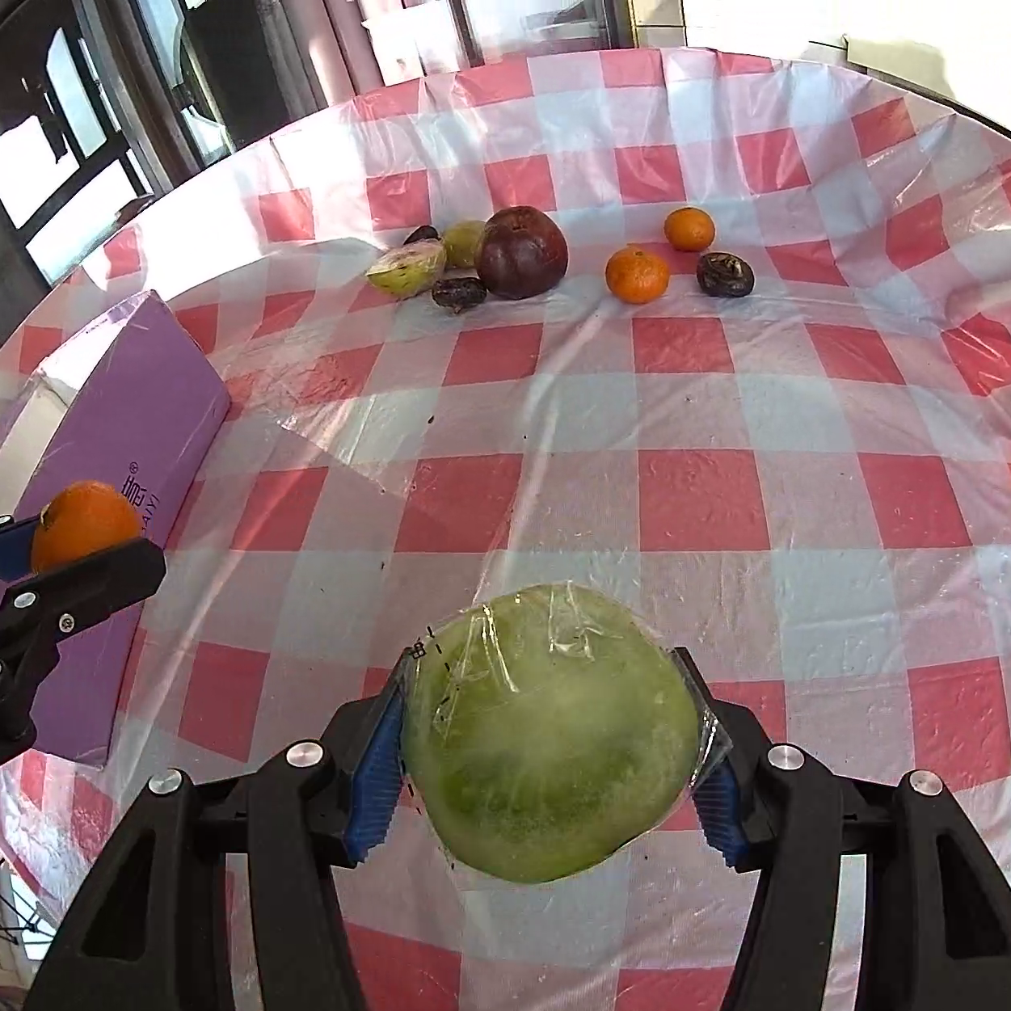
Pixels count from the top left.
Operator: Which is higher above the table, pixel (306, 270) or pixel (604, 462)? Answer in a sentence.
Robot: Pixel (306, 270) is higher.
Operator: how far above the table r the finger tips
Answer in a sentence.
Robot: I'd estimate 0.057 m.
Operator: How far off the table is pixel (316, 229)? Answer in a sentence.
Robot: Its height is 0.055 m.
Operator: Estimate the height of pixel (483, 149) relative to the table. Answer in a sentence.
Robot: It's 0.084 m up.
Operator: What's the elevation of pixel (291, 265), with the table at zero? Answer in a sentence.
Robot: Its height is 0.031 m.
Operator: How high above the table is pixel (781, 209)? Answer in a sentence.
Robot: It's 0.025 m up.
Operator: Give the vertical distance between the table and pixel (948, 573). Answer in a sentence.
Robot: It's 0.000 m up.
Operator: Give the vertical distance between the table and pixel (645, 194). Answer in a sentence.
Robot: It's 0.025 m up.
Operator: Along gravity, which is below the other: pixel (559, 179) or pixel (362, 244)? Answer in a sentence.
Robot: Pixel (362, 244) is lower.
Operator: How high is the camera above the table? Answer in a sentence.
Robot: The camera is at 0.185 m.
